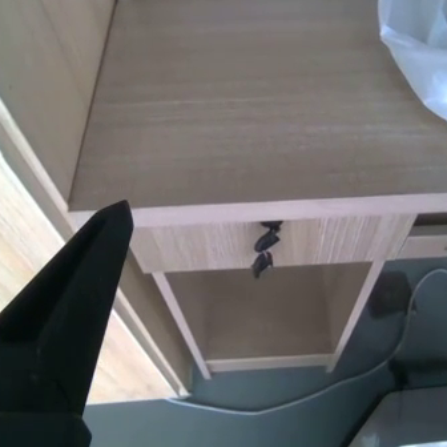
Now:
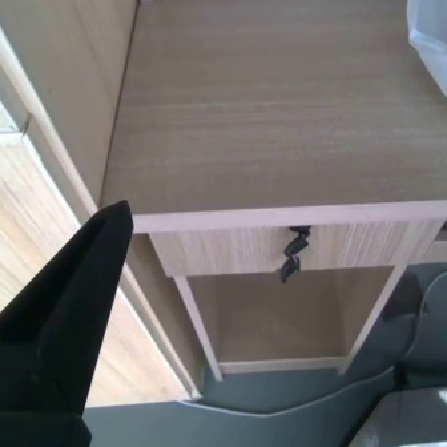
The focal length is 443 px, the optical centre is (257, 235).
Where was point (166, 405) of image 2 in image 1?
[154, 403]
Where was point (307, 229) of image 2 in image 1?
[278, 224]
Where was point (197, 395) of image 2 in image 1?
[185, 393]
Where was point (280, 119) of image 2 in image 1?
[251, 115]
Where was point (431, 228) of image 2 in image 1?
[403, 223]
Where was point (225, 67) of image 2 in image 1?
[199, 64]
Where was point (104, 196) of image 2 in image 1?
[74, 192]
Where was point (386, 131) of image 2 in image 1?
[357, 126]
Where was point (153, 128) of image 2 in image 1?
[126, 125]
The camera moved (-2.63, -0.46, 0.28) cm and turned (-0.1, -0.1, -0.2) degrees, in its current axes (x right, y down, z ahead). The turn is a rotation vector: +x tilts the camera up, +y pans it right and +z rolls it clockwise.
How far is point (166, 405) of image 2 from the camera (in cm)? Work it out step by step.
Match in image 1: (154, 403)
Lens distortion: small
Corrected for the turn = (154, 403) rotated by (0.1, 0.1, 0.2) degrees = (154, 402)
Shift in x = 154 - 166 = -12 px
Pixels from centre = 154 - 257 = -103 px
Depth = (focal length * move right - pixels from centre * move ahead) / shift = (443 * (-2.63) - (-103) * 0.28) / (-12) = (-1165.09 - (-28.84)) / (-12) = -1136.25 / (-12) = 94.7 cm
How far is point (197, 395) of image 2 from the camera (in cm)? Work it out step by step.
Match in image 1: (185, 393)
Lens distortion: small
Corrected for the turn = (185, 393) rotated by (0.1, 0.1, 0.2) degrees = (185, 392)
Shift in x = 185 - 197 = -12 px
Pixels from centre = 185 - 257 = -72 px
Depth = (focal length * move right - pixels from centre * move ahead) / shift = (443 * (-2.63) - (-72) * 0.28) / (-12) = (-1165.09 - (-20.16)) / (-12) = -1144.93 / (-12) = 95.4 cm
